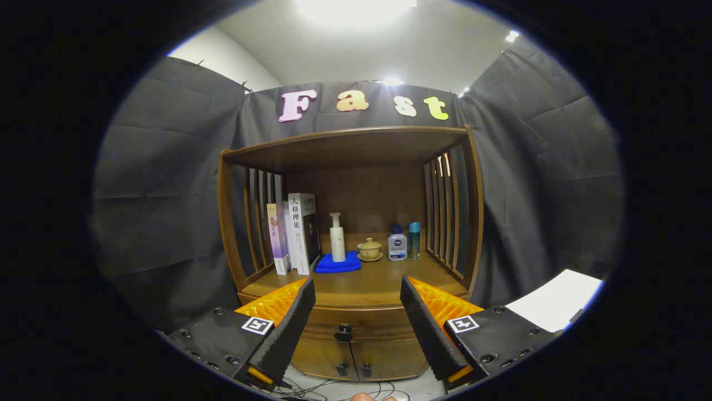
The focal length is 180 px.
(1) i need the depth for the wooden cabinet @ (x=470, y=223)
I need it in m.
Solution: 0.320
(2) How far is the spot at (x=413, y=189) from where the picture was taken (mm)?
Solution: 642
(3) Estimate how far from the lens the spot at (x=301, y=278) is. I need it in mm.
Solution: 446
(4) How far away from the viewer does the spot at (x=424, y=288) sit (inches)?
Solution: 4.6
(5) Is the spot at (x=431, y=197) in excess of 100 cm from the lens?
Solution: no
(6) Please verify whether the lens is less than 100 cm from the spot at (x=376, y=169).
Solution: yes
